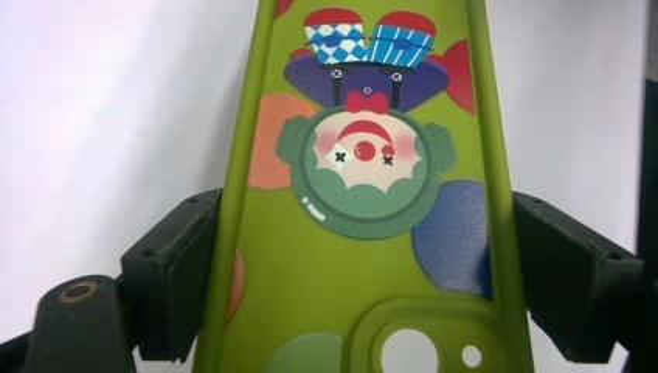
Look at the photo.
**Question:** What depth does the camera see the case at (365, 233) at? [m] Reply in plain English.
**Answer:** It's about 0.079 m away.

**Question:** Which is closer to where the photo was taken from, the point at (118, 204) or the point at (475, 104)? Reply in plain English.
**Answer:** The point at (475, 104), I think.

**Question:** Can you see whether the point at (266, 140) or the point at (587, 285) is farther from the camera? Reply in plain English.
**Answer:** the point at (266, 140)

**Question:** Which of the point at (222, 241) and the point at (129, 137) is at the front, depth-wise? Reply in plain English.
**Answer:** The point at (222, 241) is in front.

**Question:** What depth would a depth sensor at the camera report for the point at (224, 167)? [m] Reply in plain English.
**Answer:** Around 0.171 m.

**Question:** need distance the case at (365, 233) to the point at (224, 167)
[m] Reply in plain English.
**Answer:** Just about 0.113 m.

**Question:** Say how far the point at (587, 285) is from the point at (475, 104). [m] Reply in plain English.
**Answer:** It's about 0.048 m.

